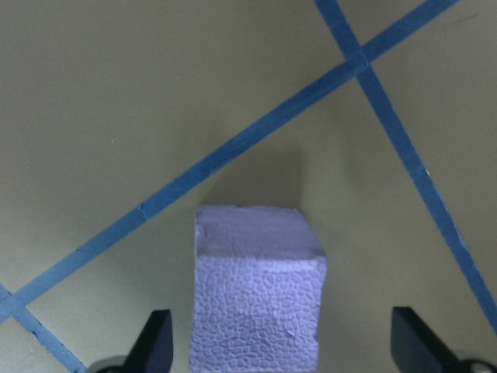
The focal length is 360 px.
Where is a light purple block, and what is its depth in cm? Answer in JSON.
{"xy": [261, 266], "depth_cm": 14.6}
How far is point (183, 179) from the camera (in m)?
0.199
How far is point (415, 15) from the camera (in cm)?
18.6
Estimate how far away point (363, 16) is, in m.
0.184
